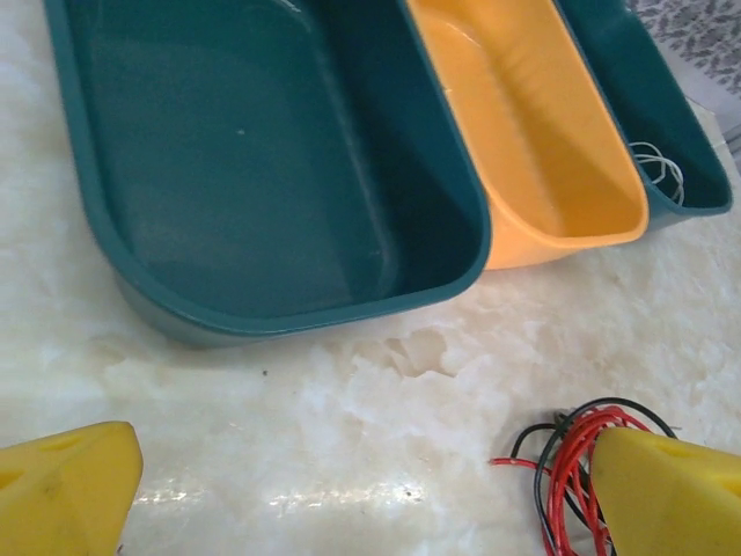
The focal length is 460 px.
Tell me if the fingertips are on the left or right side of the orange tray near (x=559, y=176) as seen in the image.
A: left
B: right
A: left
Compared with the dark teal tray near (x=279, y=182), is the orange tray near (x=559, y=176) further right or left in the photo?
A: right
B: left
A: right
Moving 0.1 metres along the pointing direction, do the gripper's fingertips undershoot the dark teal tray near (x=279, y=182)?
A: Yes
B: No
A: Yes
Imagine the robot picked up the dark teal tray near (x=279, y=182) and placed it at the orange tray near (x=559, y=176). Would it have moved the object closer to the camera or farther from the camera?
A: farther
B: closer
A: farther
